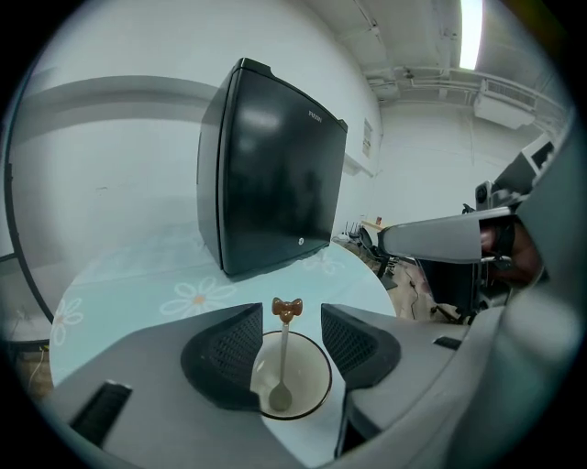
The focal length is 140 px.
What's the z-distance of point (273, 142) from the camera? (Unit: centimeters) 24.8 cm
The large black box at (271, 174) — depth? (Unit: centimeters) 27.0 cm
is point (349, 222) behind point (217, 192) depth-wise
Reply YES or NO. YES
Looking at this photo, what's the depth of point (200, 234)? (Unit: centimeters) 53.8 cm
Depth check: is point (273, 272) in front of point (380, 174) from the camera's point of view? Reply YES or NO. YES
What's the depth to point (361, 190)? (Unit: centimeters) 216.9 cm
